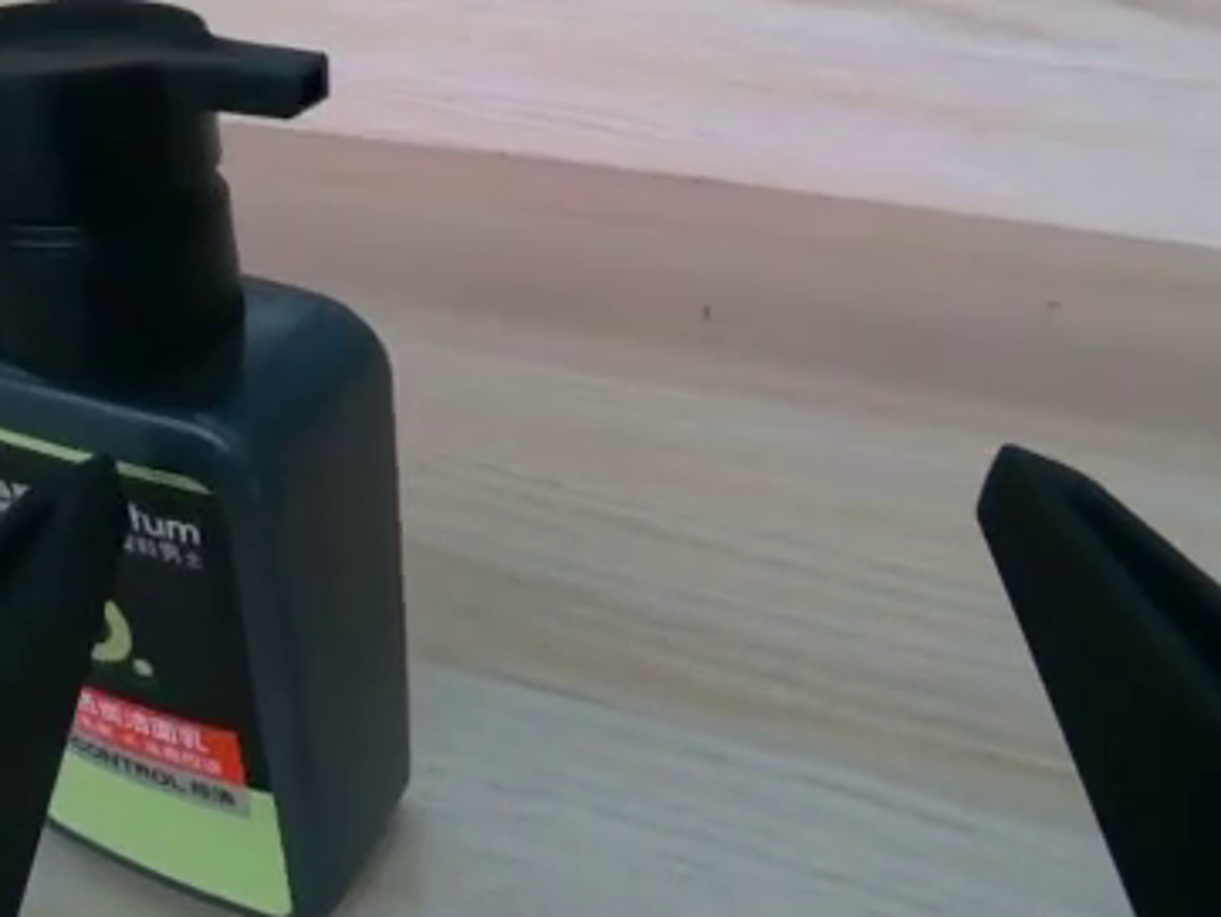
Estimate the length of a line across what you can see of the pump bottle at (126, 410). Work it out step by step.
Real size ≈ 13.5 cm
Endpoints: (105, 2), (151, 873)
Apparent size = √((151 - 105)² + (873 - 2)²) = 872 px
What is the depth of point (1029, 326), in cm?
34.5
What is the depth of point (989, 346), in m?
0.34
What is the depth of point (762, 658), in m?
0.23
